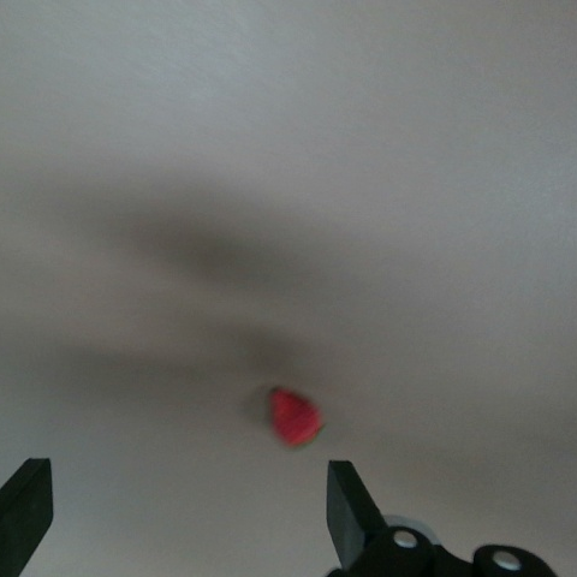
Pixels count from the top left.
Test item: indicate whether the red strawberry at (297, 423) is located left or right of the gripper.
Hmm, right.
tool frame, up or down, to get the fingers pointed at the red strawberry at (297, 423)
It's down in the gripper's frame.
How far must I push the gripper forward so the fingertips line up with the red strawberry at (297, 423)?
About 128 mm.
